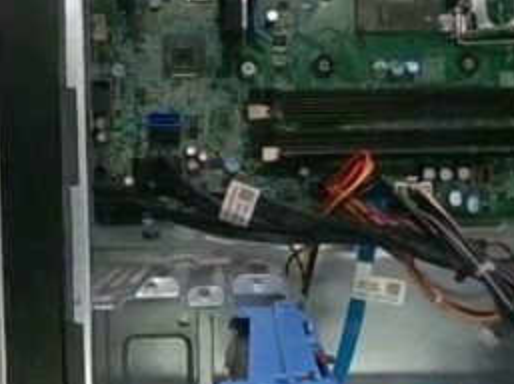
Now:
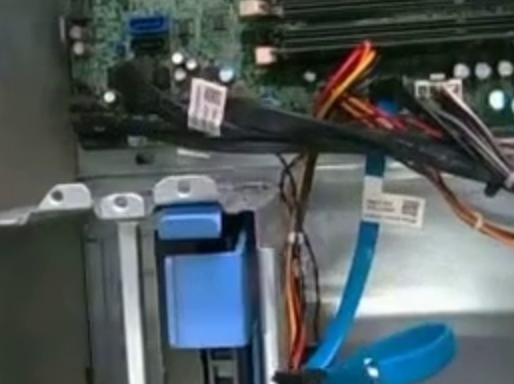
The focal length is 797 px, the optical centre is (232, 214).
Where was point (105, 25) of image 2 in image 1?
[122, 116]
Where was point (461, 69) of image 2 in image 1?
[429, 172]
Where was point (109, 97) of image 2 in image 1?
[128, 181]
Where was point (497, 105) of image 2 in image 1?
[455, 202]
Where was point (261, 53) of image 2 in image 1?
[267, 152]
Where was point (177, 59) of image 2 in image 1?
[190, 151]
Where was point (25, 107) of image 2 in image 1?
hidden
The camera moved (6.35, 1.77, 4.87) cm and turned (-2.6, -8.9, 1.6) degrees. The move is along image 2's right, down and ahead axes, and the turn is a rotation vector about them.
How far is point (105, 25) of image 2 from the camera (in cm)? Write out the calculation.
Match in image 1: (122, 116)
Lens distortion: small
Corrected for the turn = (122, 116) rotated by (2.6, 8.9, -1.6) degrees = (243, 81)
Shift in x = 243 − 105 = 138 px
Pixels from centre = 243 − 232 = 11 px
Depth = (focal length × move right − pixels from centre × move ahead) ÷ shift = (797 × 6.35 − 11 × 4.87) ÷ 138 = (5060.95 − 53.57) ÷ 138 = 5007.38 ÷ 138 = 36.3 cm
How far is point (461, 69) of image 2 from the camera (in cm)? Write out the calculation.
Match in image 1: (429, 172)
Lens distortion: small
Corrected for the turn = (429, 172) rotated by (2.6, 8.9, -1.6) degrees = (566, 125)
Shift in x = 566 − 461 = 105 px
Pixels from centre = 566 − 232 = 334 px
Depth = (focal length × move right − pixels from centre × move ahead) ÷ shift = (797 × 6.35 − 334 × 4.87) ÷ 105 = (5060.95 − 1626.58) ÷ 105 = 3434.37 ÷ 105 = 32.7 cm
